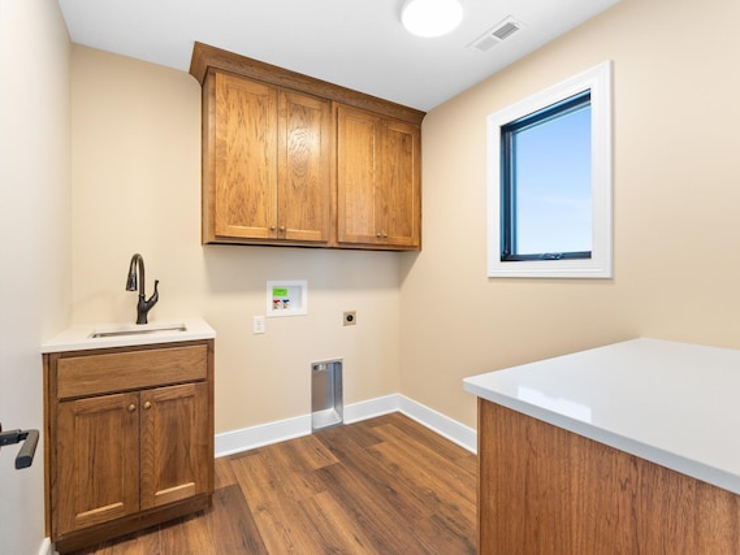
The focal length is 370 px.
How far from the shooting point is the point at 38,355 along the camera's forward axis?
1520 millimetres

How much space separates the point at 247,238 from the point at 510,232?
5.40 feet

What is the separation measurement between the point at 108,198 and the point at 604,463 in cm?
261

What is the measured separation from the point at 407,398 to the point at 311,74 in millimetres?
2515

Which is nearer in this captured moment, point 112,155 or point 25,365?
point 25,365

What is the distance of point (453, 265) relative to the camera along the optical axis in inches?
105

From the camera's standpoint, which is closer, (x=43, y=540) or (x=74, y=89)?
(x=43, y=540)

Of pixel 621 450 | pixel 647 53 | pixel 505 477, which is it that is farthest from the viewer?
pixel 647 53

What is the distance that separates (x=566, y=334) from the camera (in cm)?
193

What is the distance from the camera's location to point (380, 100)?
273cm

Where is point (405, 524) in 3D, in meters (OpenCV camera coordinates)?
(0.17, 1.19, 1.79)

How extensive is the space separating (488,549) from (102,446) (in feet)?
5.40

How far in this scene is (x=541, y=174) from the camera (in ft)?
7.19

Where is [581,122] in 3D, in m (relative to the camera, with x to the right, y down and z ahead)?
(1.15, -0.84, 1.95)

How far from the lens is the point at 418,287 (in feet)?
9.88

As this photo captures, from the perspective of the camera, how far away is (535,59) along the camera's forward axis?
2.08 metres

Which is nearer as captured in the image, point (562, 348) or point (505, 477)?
point (505, 477)

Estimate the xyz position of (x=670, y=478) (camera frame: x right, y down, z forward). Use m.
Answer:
(0.56, 0.37, 0.66)

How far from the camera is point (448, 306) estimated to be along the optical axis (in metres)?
2.72

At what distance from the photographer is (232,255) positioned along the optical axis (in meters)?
2.55

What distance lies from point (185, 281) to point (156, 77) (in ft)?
4.12

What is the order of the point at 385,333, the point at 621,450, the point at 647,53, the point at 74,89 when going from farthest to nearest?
the point at 385,333 → the point at 74,89 → the point at 647,53 → the point at 621,450

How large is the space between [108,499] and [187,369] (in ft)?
2.02
